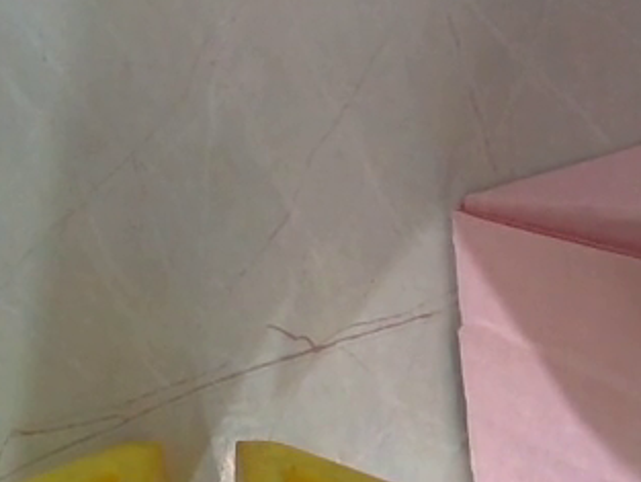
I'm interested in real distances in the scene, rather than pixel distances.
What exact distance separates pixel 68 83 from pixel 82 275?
0.020 m

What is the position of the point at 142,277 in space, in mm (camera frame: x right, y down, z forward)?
(-20, 4, 87)

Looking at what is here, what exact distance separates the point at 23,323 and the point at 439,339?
0.057m

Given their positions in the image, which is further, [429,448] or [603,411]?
[429,448]

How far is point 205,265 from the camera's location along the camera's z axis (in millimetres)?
91

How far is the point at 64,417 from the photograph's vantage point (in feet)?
0.282

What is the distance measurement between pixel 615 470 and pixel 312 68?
0.185 ft

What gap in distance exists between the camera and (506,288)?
0.342 ft

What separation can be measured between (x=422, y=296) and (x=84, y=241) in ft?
0.155

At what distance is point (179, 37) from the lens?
8.4 cm

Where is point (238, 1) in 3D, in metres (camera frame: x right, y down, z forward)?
(-0.009, -0.026, 0.086)

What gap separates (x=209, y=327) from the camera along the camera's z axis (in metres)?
0.093

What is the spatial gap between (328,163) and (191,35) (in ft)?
0.077

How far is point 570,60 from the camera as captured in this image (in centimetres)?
11.5

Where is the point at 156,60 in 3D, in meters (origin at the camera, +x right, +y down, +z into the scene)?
(-0.017, -0.019, 0.083)

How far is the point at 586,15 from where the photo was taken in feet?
0.378

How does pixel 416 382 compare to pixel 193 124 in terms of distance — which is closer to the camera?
pixel 193 124

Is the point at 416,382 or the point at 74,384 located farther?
the point at 416,382

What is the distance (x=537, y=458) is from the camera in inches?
4.26

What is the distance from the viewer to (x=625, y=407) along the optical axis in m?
0.094
